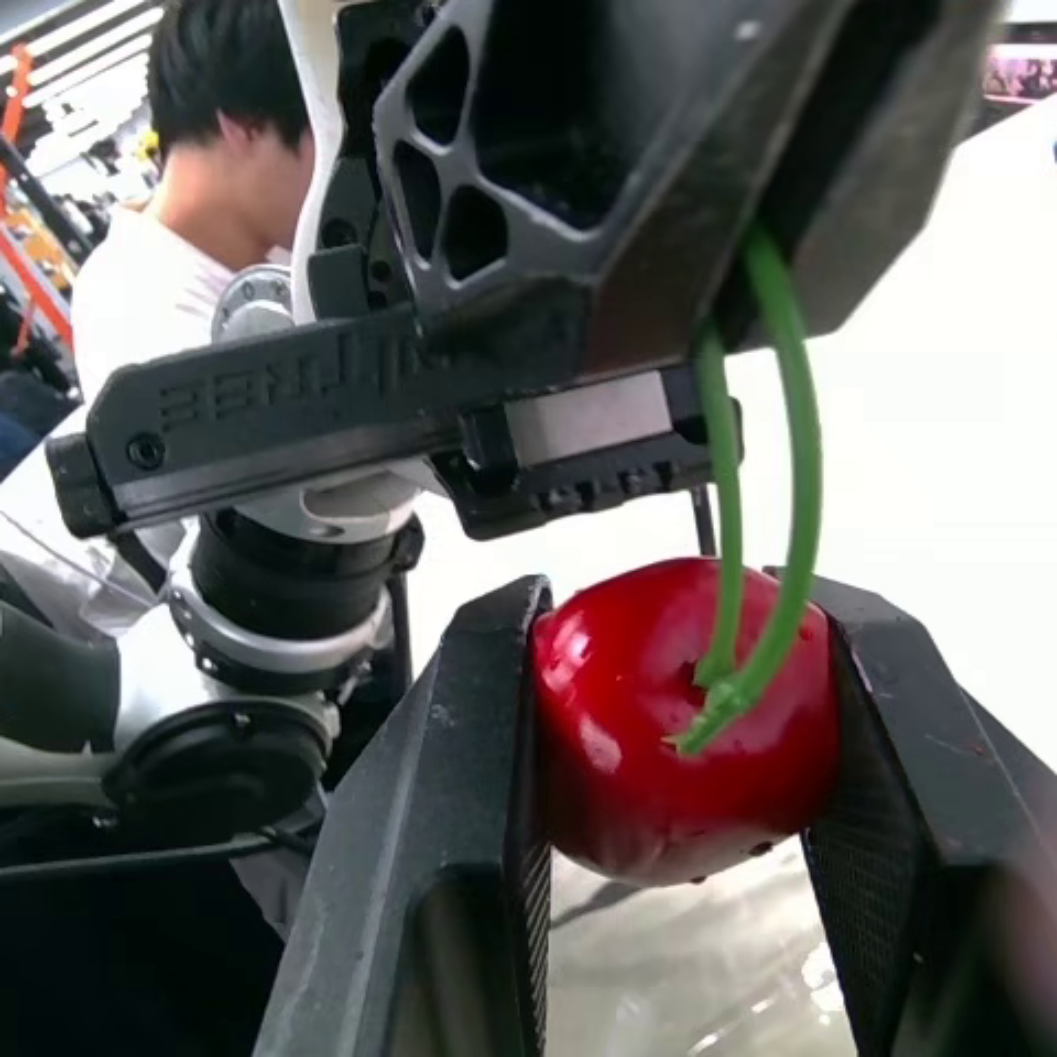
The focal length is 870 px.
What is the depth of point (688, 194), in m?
0.06
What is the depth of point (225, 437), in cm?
10.1
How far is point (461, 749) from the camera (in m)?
0.06
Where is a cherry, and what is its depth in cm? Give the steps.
Position in the image: (681, 716)
Edge pixels: (677, 558), (697, 879)
Apparent span = sqrt((697 - 677)**2 + (879 - 558)**2) = 322 px
Physical span ~ 2.8 cm
Distance from the camera = focal length * physical span / apparent span = 870 * 2.8 / 322 = 7.6 cm
